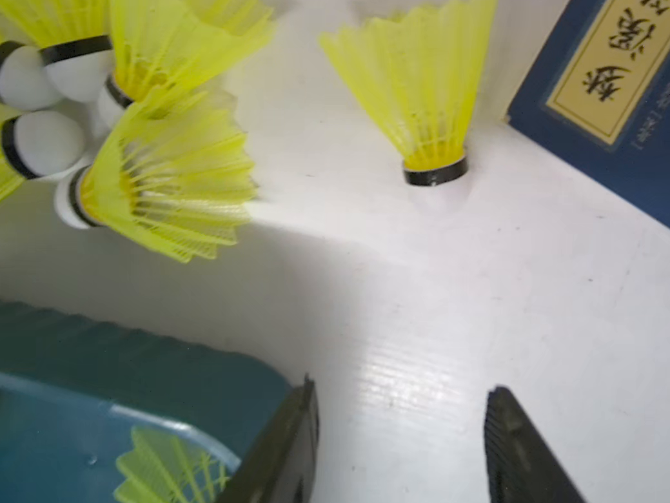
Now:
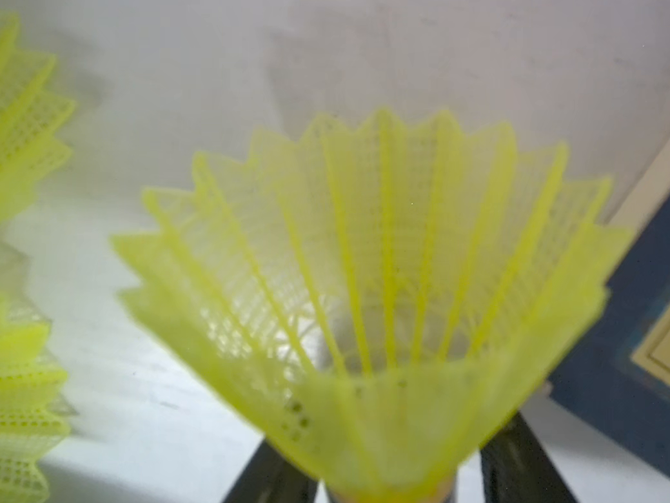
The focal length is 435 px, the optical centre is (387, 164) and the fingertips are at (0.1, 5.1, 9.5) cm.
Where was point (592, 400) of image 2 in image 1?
[531, 126]
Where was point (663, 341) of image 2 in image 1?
[560, 94]
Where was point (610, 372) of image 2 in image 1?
[538, 111]
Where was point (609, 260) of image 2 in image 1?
[533, 58]
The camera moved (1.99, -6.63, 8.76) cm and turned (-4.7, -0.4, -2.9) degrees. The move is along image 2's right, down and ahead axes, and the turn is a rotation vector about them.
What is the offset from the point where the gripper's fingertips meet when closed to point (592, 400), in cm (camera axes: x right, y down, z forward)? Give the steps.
Match in image 1: (531, 126)
Lens distortion: small
Corrected for the turn = (531, 126) rotated by (4.7, 0.4, 2.9) degrees = (539, 97)
Shift in y = 97 - 400 = -303 px
Pixels from centre = 97 - 164 = -67 px
Depth = (focal length · move down - pixels from centre · move ahead) / shift = (435 · (-6.63) - (-67) · 8.76) / (-303) = (-2884.05 - (-586.92)) / (-303) = -2297.13 / (-303) = 7.6 cm
Right of the camera ≈ 3.6 cm
Down from the camera ≈ 3.8 cm
Offset = (right, down, depth) - fingertips = (3.6, 3.8, 7.6) - (0.1, 5.1, 9.5) = (3.5, -1.3, -1.9) cm
Between the fingers? no
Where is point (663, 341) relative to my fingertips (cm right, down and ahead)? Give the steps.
Match in image 1: (560, 94)
Lens distortion: small, but non-square pixels can throw off triangulation
Estimated depth ≈ 8.1 cm
Right of the camera ≈ 5.1 cm
Down from the camera ≈ 3.1 cm
Offset = (right, down, depth) - fingertips = (5.1, 3.1, 8.1) - (0.1, 5.1, 9.5) = (5.0, -2.0, -1.4) cm
Between the fingers? no
